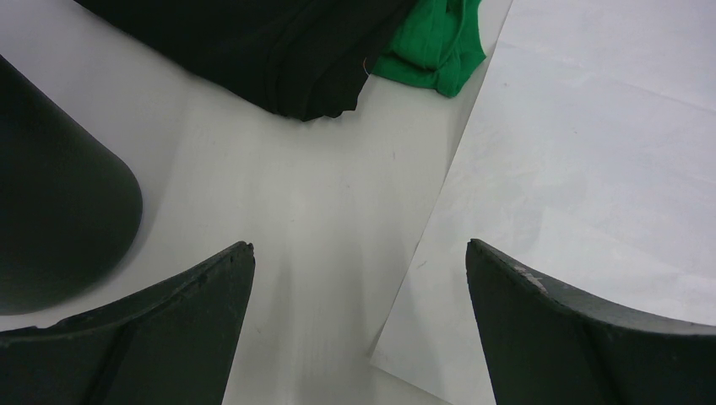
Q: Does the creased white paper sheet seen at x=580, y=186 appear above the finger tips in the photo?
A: Yes
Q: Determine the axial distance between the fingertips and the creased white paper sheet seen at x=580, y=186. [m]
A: Roughly 0.071 m
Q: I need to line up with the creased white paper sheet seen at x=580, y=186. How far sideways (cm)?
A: 13.7 cm right
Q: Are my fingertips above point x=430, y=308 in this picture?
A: Yes
